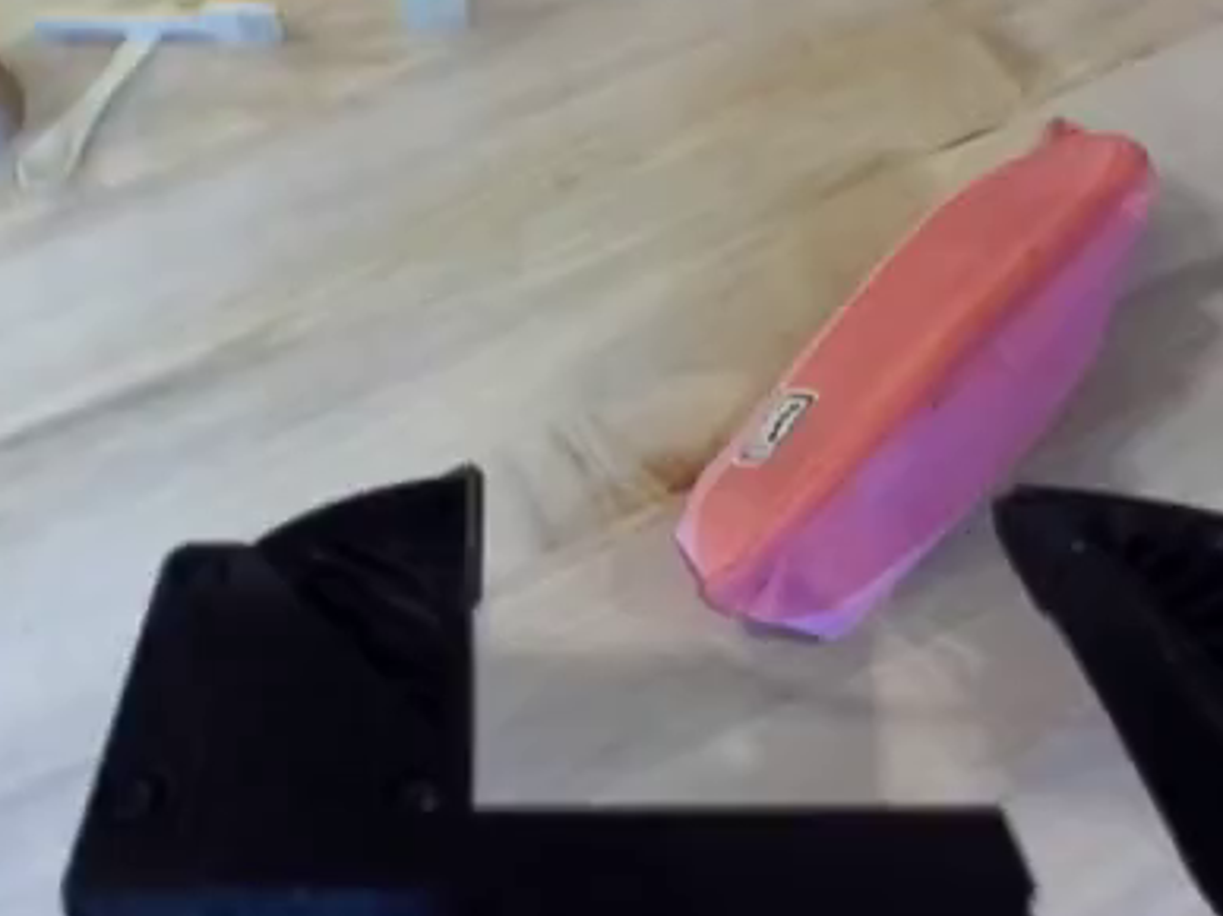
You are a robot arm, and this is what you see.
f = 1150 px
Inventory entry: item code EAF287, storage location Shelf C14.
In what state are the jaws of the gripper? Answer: Open
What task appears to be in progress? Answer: Picking up a pouch
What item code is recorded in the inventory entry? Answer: The recorded item code is EAF287.
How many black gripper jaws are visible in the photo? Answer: Two black gripper jaws are visible.
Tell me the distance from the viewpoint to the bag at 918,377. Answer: 15.4 in
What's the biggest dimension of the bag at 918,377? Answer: 8.8 in
